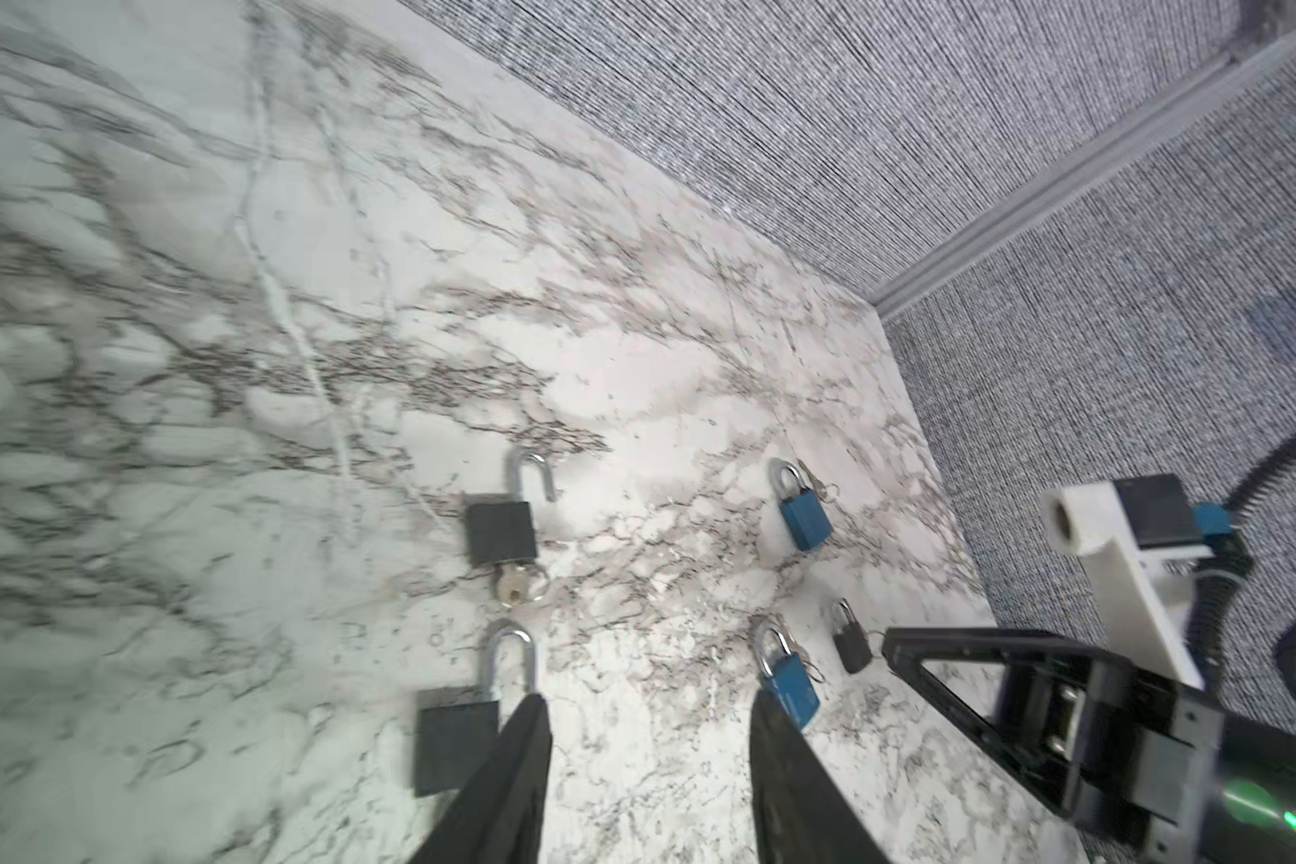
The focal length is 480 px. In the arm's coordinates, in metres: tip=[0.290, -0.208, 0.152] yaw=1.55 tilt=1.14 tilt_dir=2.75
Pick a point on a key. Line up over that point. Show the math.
Key: at (515, 591)
Going straight down, the gripper lands at: (426, 741)
Offset right in the image: about 0.031 m
Offset up in the image: about 0.060 m
Image right, in the arm's axes = (cos(yaw), sin(yaw)) = (cos(1.55), sin(1.55)) = (0.021, 1.000)
Image up, in the arm's axes = (-sin(yaw), cos(yaw)) = (-1.000, 0.021)
Move = offset right * image right + offset up * image up = 0.031 * (0.021, 1.000) + 0.060 * (-1.000, 0.021) = (-0.059, 0.032) m
Target = tip + move = (0.290, -0.208) + (-0.059, 0.032) = (0.231, -0.176) m
Length of the move = sqrt((-0.059)^2 + 0.032^2) = 0.067 m
Already lined up (within 0.02 m)? 0.067 >= 0.02, so no
